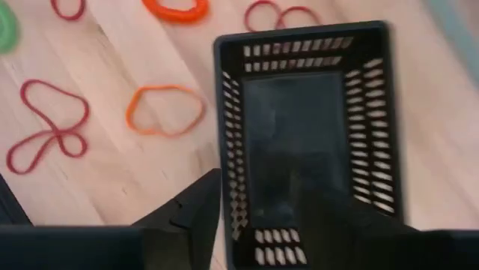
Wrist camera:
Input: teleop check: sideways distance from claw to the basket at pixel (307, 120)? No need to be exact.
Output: Looks like 0.05 m right.
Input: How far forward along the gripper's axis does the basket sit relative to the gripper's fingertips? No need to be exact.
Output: 0.10 m.
